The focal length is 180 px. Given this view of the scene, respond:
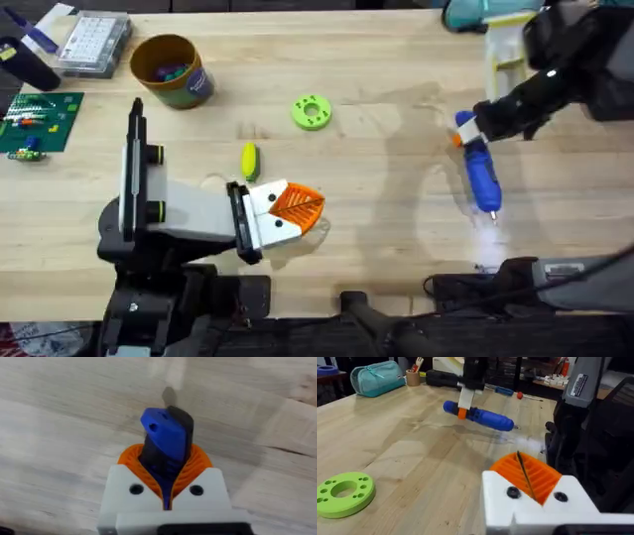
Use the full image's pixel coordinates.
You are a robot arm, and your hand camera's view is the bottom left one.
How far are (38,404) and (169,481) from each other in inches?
7.10

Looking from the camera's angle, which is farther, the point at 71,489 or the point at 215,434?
the point at 71,489

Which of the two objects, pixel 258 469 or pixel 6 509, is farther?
pixel 6 509

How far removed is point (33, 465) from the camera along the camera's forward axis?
0.270 metres

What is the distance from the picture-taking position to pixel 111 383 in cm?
20.3

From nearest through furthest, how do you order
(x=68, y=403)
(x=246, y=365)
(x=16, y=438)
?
(x=246, y=365) → (x=68, y=403) → (x=16, y=438)

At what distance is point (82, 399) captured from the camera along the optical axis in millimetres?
215

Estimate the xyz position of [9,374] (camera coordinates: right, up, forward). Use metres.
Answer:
(-0.164, 0.079, 0.204)

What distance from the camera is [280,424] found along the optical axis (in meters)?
0.217

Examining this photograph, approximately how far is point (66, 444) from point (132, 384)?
0.124 meters

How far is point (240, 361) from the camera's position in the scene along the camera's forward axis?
0.183m

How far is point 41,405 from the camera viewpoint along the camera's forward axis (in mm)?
222

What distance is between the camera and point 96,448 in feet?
0.819

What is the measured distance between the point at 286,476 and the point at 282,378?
5.52 inches

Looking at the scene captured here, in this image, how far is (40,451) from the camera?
0.257m

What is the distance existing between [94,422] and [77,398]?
33 millimetres

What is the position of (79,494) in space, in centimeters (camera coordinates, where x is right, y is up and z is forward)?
(-12.5, -7.8, 29.6)
